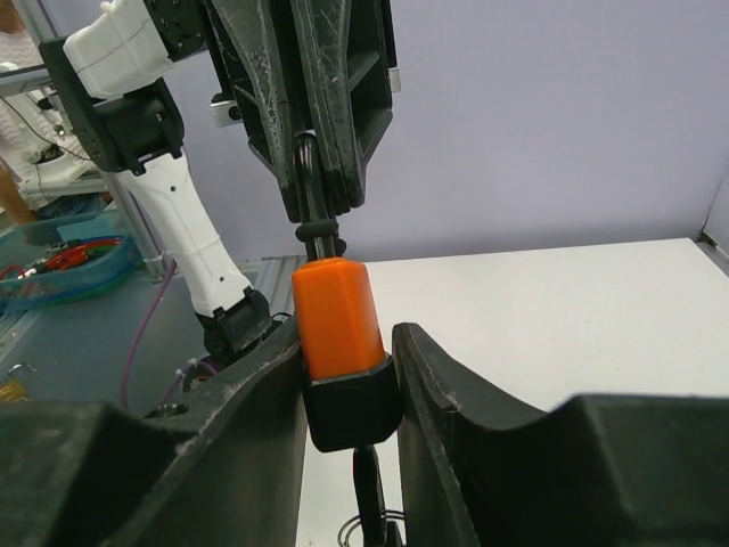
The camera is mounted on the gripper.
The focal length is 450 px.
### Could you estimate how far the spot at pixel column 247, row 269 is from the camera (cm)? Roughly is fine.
approx. 88 cm

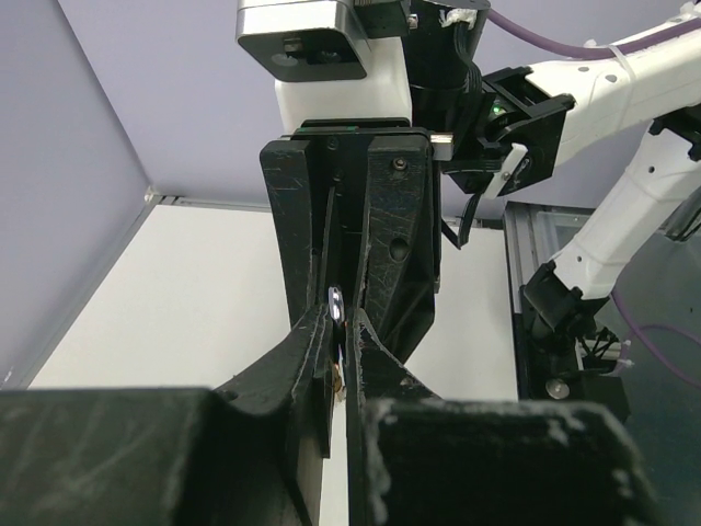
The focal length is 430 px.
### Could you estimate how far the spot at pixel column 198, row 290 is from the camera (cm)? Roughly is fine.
approx. 73 cm

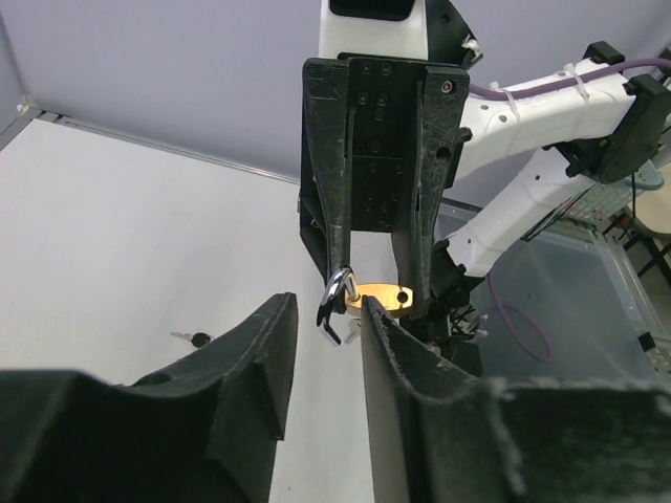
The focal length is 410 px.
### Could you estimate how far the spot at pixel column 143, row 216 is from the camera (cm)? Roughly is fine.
approx. 67 cm

